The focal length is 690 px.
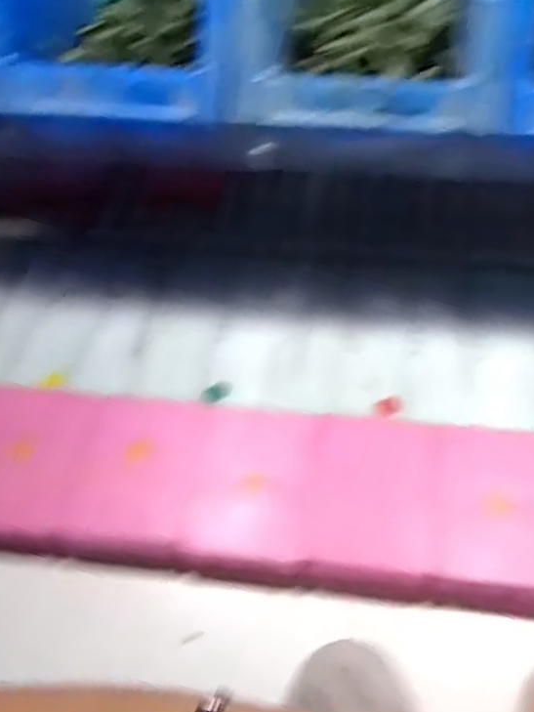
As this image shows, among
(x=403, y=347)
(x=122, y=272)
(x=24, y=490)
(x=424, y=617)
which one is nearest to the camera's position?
(x=424, y=617)

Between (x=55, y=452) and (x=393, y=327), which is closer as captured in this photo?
(x=55, y=452)

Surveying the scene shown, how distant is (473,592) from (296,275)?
0.721 feet

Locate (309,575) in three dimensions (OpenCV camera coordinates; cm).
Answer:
(2.0, 9.9, 32.6)

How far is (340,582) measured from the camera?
32.4 cm

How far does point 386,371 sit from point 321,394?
4.0cm

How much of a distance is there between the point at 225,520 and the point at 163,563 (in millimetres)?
36

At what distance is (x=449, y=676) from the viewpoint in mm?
294

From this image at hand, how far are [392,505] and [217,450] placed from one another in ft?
0.301

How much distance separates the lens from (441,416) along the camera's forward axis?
0.372 metres

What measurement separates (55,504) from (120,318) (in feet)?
0.402

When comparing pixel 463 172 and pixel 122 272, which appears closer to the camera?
pixel 463 172

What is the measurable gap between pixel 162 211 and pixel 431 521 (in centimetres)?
28.0

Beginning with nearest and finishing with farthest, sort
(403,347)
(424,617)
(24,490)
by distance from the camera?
(424,617) < (24,490) < (403,347)

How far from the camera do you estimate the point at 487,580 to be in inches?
12.58

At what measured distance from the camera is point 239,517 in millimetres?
346

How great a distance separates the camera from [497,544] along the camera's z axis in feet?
1.068

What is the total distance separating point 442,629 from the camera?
1.027ft

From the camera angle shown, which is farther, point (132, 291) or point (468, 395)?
point (132, 291)

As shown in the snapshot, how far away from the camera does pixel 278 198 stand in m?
0.482

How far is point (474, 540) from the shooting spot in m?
0.327

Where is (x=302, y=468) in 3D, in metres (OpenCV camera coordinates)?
(0.018, 0.055, 0.352)

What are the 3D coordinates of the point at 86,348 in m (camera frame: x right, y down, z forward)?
(-0.106, -0.005, 0.411)
